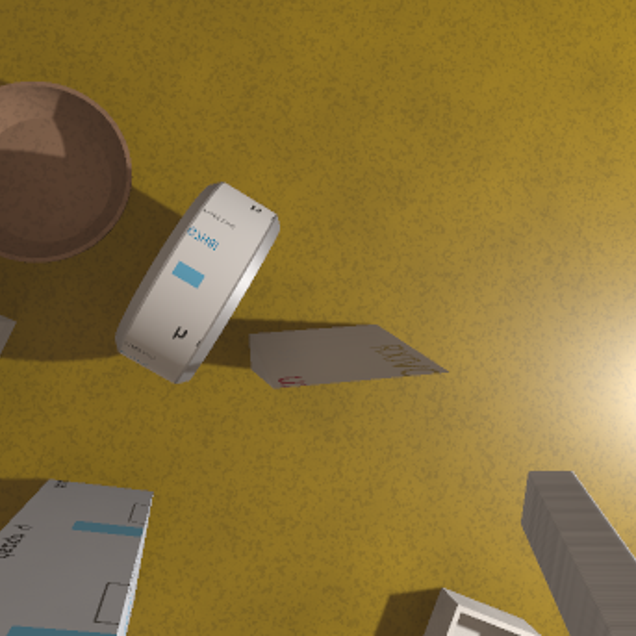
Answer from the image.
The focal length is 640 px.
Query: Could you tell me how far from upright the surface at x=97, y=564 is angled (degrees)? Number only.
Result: 0
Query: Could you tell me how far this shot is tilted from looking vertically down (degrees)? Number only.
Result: 11
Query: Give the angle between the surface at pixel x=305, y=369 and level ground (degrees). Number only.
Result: 79
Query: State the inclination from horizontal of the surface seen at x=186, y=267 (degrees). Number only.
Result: 1
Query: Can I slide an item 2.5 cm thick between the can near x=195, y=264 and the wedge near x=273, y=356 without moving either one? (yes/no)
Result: No.
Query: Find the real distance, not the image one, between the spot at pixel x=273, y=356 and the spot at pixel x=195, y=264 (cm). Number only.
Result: 6.0
